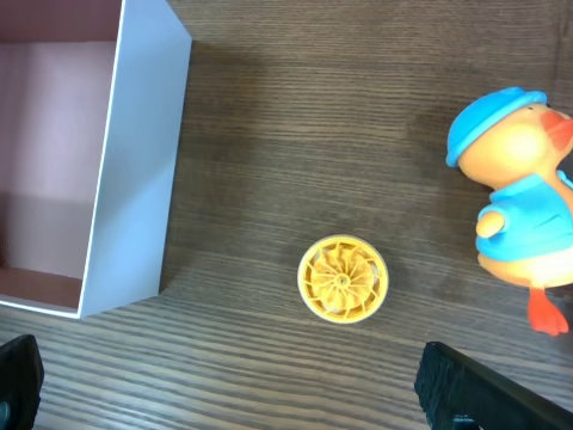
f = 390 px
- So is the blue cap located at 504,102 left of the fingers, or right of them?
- Right, judging by the image.
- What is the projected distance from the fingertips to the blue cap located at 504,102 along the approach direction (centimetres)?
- 13.0 cm ahead.
